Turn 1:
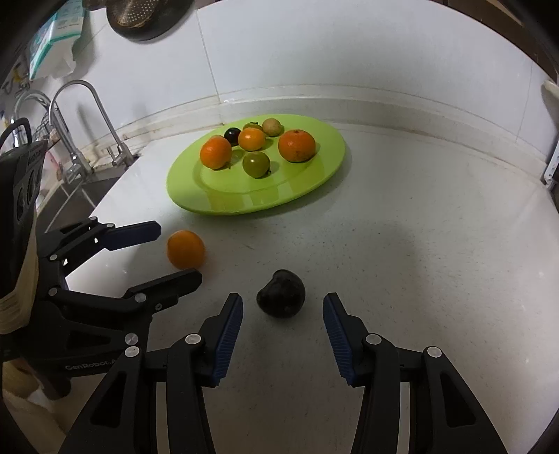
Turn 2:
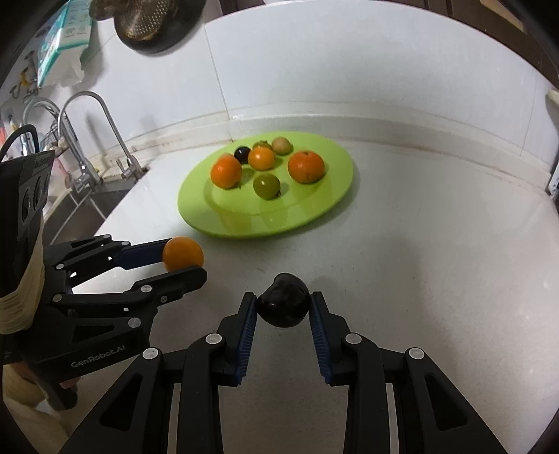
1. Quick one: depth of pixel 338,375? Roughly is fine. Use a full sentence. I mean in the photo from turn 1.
Pixel 338,375 appears at a camera distance of 108 mm.
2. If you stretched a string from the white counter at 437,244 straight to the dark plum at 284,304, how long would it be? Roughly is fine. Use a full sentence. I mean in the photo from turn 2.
The distance separating the white counter at 437,244 and the dark plum at 284,304 is roughly 160 mm.
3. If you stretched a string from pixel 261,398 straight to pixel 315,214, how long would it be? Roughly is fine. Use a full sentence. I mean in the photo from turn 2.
The distance of pixel 261,398 from pixel 315,214 is about 152 mm.
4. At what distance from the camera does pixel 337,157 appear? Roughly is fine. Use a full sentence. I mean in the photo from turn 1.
The distance between the lens and pixel 337,157 is 204 mm.
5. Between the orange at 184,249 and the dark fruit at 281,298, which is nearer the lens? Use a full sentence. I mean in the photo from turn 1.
Looking at the dark fruit at 281,298 and the orange at 184,249, the camera sits closer to the dark fruit.
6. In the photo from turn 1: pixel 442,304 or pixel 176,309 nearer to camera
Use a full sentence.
Of pixel 442,304 and pixel 176,309, the one in front from the camera's view is pixel 442,304.
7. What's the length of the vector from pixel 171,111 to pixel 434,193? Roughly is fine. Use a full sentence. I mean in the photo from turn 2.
From pixel 171,111 to pixel 434,193 it is 487 mm.
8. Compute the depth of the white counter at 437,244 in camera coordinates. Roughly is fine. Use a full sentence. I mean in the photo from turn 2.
The white counter at 437,244 appears at a camera distance of 166 mm.
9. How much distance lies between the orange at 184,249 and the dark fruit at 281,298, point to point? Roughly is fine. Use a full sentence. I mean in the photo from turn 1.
The segment joining the orange at 184,249 and the dark fruit at 281,298 has a length of 83 mm.
